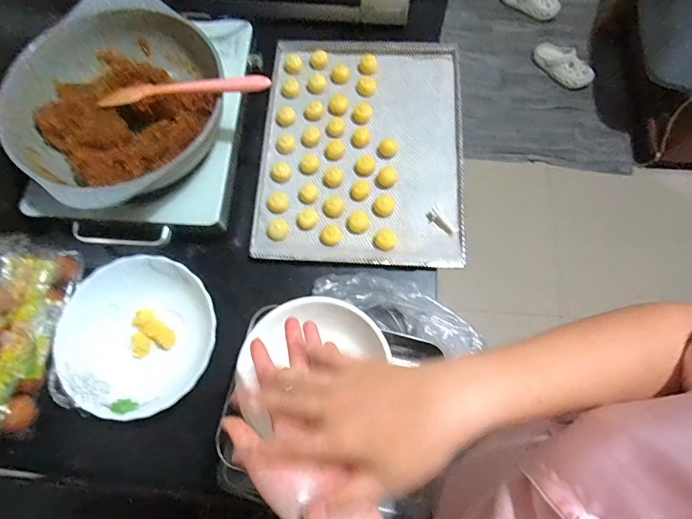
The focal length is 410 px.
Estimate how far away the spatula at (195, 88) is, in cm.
53.6
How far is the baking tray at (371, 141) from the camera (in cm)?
64.9
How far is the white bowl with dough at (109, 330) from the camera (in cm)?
54.6
